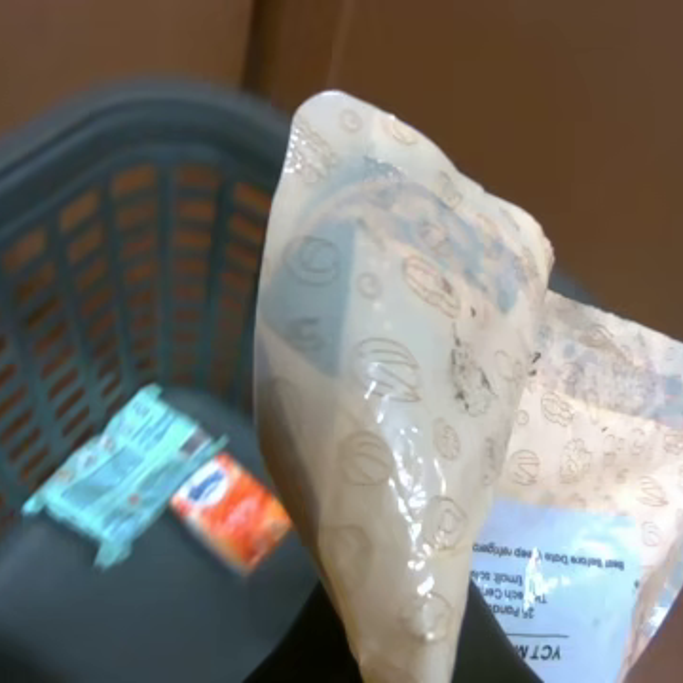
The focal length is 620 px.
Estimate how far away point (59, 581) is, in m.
0.394
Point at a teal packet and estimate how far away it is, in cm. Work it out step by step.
Position in the image: (109, 492)
Edges: (76, 529), (179, 412)
Size in pixels = √((179 − 76)² + (529 − 412)²) = 156 px
Physical size ≈ 10.7 cm
Depth = focal length × physical size / size in pixels = 620 × 10.7 / 156 = 42.5 cm
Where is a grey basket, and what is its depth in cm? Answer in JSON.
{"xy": [40, 287], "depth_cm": 30.8}
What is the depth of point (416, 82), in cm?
57.6
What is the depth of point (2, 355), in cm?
30.8
